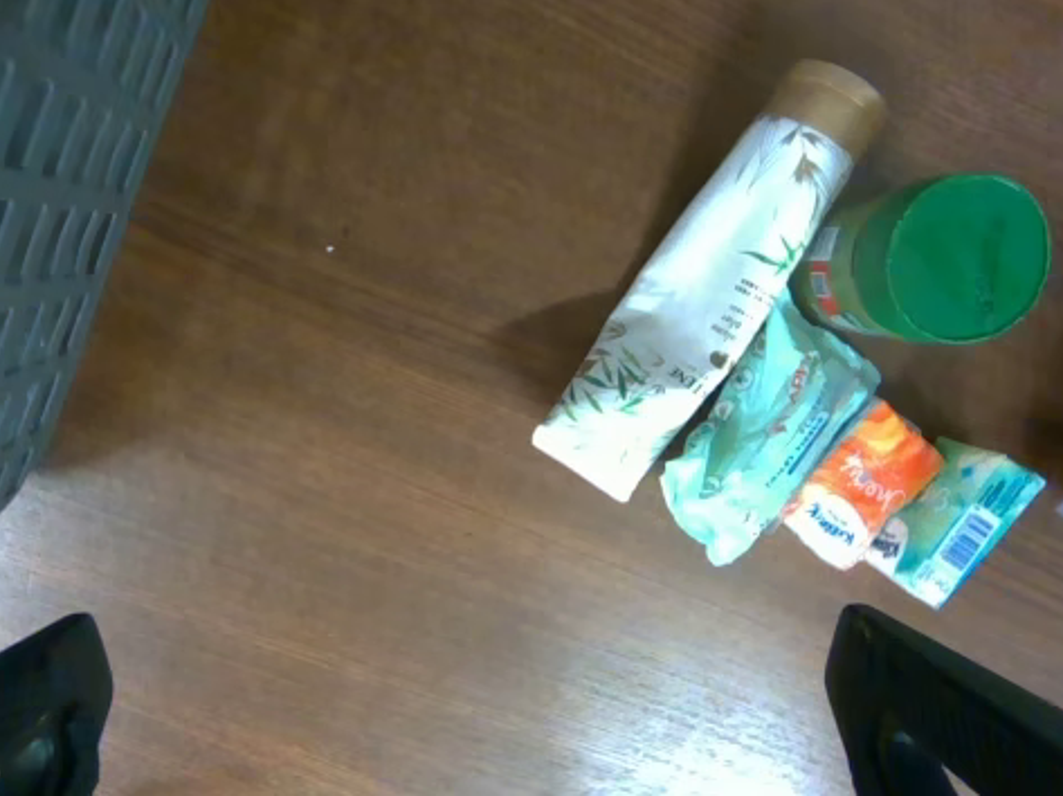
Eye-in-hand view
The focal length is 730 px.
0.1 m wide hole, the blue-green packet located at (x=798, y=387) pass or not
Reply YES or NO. YES
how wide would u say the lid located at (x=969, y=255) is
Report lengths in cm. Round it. 6 cm, roughly.
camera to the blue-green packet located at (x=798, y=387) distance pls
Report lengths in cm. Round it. It's roughly 33 cm from the lens.
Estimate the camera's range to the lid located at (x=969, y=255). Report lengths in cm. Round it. The camera is 28 cm from the lid located at (x=969, y=255).
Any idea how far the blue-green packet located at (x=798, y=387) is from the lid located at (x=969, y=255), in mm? Straight line: 84 mm.
